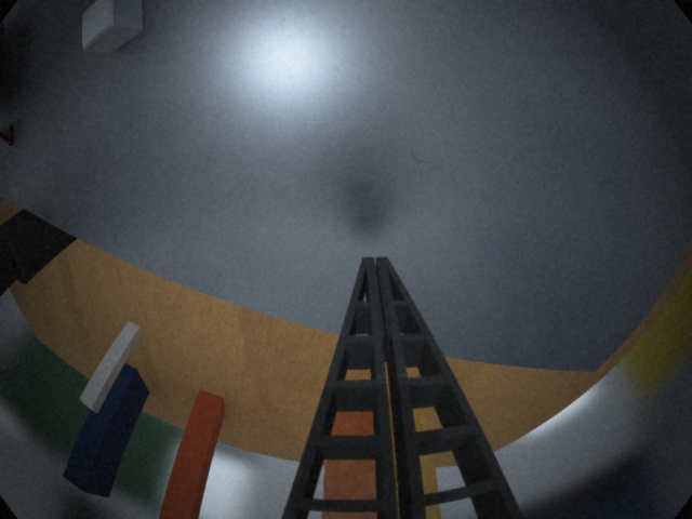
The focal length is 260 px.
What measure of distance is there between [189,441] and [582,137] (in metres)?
2.493

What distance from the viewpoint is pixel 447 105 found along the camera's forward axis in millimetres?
94

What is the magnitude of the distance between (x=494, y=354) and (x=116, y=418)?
295.1cm

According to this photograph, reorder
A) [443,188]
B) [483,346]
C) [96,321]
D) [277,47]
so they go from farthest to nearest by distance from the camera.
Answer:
[96,321] > [483,346] > [443,188] > [277,47]

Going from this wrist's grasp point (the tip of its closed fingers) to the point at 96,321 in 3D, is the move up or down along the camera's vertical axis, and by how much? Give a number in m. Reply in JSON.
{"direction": "down", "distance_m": 0.549}

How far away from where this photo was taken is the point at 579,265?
0.452ft

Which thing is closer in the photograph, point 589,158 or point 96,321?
point 589,158

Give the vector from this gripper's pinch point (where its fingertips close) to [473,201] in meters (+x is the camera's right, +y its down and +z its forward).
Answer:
(0.051, -0.034, 0.002)

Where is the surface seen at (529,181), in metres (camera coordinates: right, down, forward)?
(0.097, -0.042, 0.110)

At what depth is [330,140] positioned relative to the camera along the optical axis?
10.6 cm

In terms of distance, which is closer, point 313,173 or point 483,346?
point 313,173

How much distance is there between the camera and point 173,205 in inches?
4.81

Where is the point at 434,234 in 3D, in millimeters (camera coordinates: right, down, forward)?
(46, -13, 130)

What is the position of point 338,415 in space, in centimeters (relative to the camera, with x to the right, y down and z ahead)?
(-4.3, 95.7, 139.8)

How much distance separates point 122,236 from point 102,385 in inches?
71.40

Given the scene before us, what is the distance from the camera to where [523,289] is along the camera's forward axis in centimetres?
14.9

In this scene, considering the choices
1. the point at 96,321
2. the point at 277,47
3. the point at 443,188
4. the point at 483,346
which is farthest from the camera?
the point at 96,321

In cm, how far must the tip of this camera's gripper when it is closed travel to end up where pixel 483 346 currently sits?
13.5

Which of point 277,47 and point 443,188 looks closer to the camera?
point 277,47

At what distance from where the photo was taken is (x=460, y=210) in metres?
0.122

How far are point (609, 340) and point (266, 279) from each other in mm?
394

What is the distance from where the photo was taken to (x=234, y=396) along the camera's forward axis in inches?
74.23

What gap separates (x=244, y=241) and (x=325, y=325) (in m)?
0.076

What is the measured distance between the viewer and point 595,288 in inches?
5.90

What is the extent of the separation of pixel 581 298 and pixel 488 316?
0.328ft

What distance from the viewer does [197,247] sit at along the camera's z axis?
0.137 metres

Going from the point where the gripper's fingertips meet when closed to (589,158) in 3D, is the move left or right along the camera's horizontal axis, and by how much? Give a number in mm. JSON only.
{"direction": "right", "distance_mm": 131}
